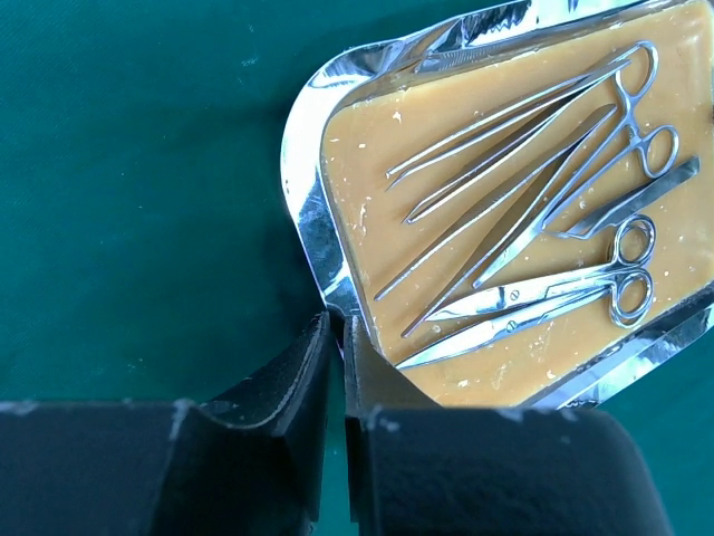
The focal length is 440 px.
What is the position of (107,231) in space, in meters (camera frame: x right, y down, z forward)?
(-0.073, -0.012, 0.129)

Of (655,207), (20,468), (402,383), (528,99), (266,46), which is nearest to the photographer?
(20,468)

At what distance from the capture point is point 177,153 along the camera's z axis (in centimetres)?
13.3

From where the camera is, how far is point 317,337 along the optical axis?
11.9 cm

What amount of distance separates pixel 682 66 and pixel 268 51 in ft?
0.67

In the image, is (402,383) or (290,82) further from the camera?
(290,82)

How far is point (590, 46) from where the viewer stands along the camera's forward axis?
183mm

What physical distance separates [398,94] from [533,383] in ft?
0.49

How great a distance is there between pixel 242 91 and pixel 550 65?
124 millimetres

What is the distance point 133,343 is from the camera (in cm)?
13.9

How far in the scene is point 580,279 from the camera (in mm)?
211

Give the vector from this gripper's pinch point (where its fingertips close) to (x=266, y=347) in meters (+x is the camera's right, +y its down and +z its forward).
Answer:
(-0.027, 0.010, 0.008)

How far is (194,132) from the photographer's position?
13.3 cm

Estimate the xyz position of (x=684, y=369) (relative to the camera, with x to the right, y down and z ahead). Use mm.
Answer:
(211, 61, 277)

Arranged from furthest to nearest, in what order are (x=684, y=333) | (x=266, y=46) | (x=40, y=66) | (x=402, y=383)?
(x=684, y=333), (x=266, y=46), (x=40, y=66), (x=402, y=383)

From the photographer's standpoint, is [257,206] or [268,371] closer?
[268,371]

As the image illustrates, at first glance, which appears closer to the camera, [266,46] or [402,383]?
[402,383]

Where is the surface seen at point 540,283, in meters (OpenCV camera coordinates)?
(0.085, 0.005, 0.201)

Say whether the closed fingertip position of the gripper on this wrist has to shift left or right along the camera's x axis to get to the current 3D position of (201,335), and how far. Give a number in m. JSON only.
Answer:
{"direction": "left", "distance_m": 0.046}

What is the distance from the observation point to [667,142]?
0.718 feet

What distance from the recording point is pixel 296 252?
0.507 ft

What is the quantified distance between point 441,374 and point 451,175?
0.08m

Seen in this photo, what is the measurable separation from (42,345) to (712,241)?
1.074 ft

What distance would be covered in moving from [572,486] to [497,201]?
16.4 centimetres

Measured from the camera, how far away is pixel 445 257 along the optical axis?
17.6 cm

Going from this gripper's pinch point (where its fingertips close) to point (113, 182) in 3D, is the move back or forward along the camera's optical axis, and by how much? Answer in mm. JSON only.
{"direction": "back", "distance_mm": 22}

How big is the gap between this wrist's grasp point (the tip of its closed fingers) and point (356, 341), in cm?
3.6
